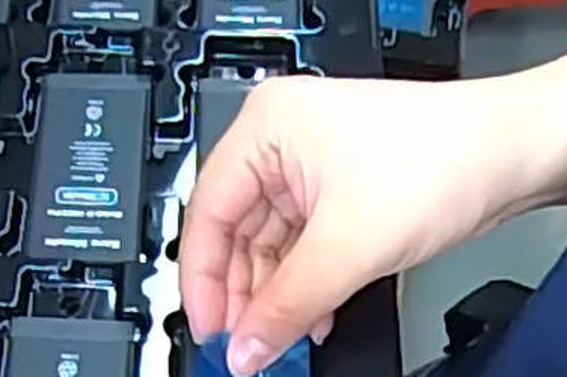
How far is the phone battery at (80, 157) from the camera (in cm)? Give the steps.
Opposite edges: (95, 73), (81, 260)
Physical size: about 7.3 cm
Apparent size = sqrt((95 - 81)^2 + (260 - 73)^2) = 188 px
Focal length: about 960 px
Depth = focal length * physical size / apparent size = 960 * 7.3 / 188 = 37.3 cm
